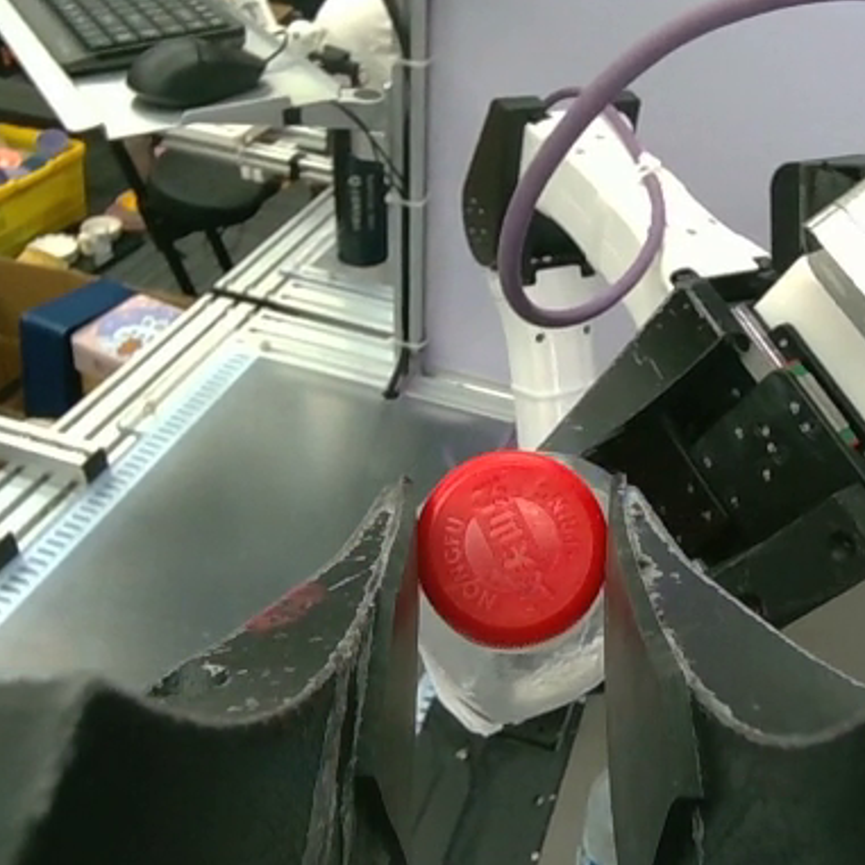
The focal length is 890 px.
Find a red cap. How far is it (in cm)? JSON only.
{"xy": [511, 525], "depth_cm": 13.4}
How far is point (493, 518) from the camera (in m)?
0.134
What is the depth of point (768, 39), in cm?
71.7
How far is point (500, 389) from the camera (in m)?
1.000
